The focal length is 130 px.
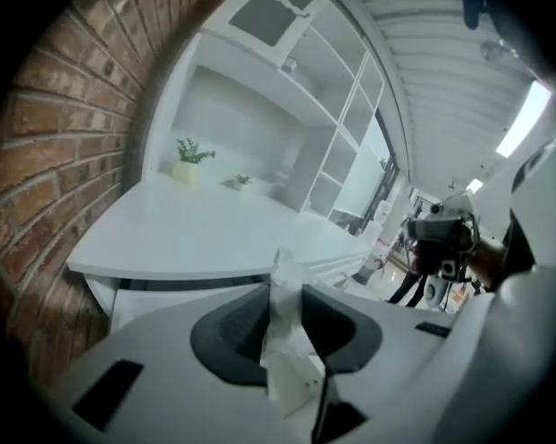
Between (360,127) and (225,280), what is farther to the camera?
(360,127)

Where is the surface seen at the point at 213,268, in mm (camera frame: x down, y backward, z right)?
(69, -184, -96)

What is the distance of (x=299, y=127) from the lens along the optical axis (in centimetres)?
81.1

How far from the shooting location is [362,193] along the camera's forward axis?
93.15 inches

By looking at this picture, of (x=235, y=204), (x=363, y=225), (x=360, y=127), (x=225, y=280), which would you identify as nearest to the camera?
(x=225, y=280)

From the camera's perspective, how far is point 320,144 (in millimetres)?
660

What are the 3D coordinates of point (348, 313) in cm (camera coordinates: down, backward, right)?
(5.0, -6.0, 3.8)

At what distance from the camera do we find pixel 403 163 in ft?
8.777

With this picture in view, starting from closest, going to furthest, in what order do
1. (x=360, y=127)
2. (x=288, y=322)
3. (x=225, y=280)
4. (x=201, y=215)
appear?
(x=288, y=322)
(x=225, y=280)
(x=201, y=215)
(x=360, y=127)

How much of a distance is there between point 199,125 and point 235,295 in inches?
30.16

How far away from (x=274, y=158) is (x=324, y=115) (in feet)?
1.346

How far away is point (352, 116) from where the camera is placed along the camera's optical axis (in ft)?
2.468

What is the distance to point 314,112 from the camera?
0.539m

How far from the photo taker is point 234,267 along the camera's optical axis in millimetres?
203

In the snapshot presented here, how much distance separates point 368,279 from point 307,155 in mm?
1981

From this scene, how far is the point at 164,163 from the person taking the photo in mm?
448

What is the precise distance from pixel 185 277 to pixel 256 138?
79.6 centimetres

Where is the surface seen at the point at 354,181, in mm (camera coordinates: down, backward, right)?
(-666, -1987, 1256)

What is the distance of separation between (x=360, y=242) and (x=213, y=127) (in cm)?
102.6

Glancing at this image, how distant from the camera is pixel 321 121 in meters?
0.607

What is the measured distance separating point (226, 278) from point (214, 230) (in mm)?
114

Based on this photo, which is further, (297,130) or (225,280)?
(297,130)

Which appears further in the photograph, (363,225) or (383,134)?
(363,225)
